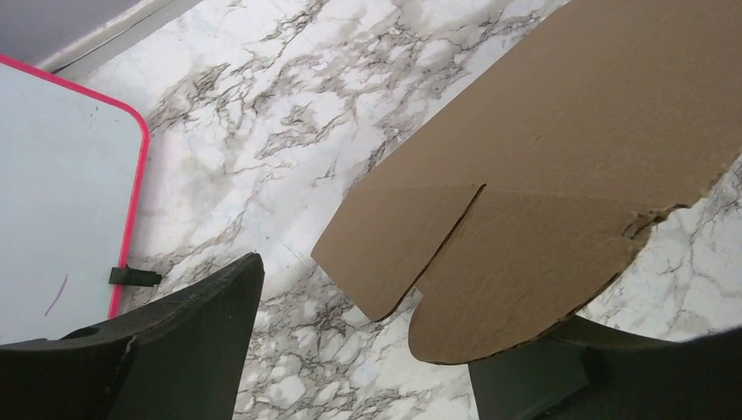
**Question:** Where would you grab the whiteboard near x=73, y=135, its right or left side, to pull it in toward the middle of the image?
**Answer:** right

**Question:** If the black clip near x=127, y=276 must end up exactly halfway across the photo, which way does it travel, right or left?
**Answer:** right

